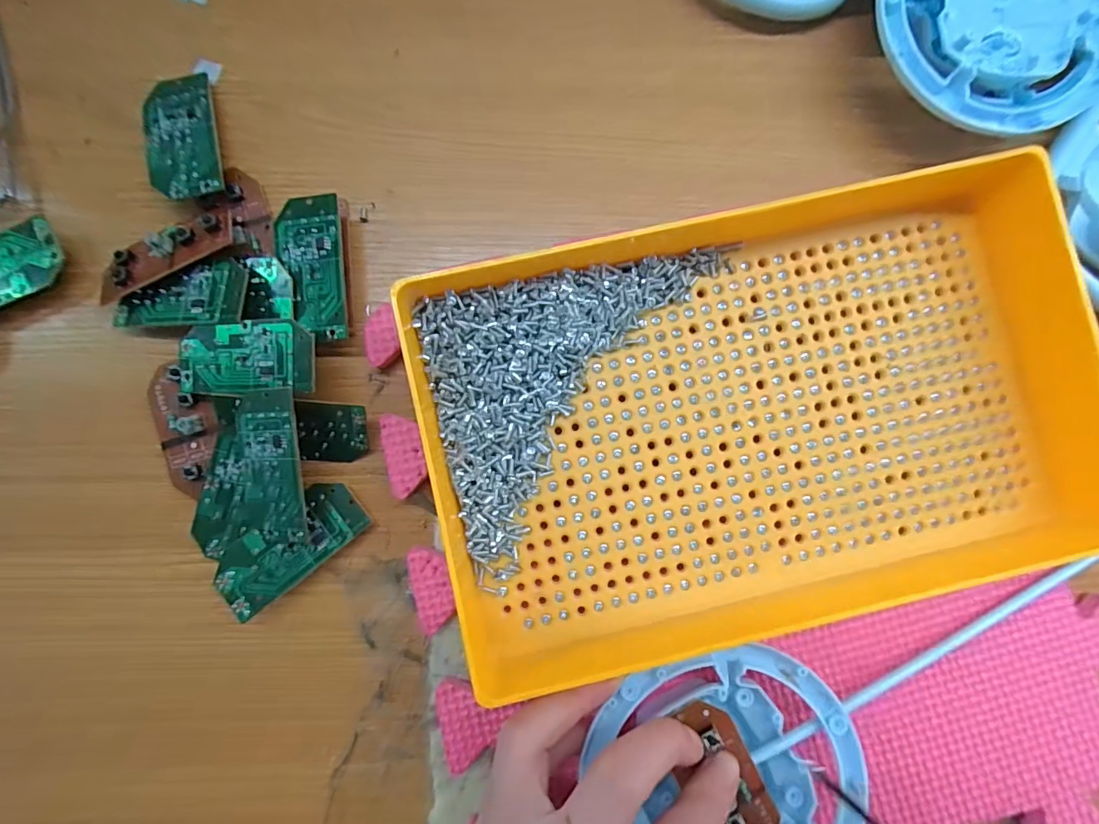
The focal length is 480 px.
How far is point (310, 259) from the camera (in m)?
0.195
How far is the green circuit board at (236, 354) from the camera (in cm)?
19.2
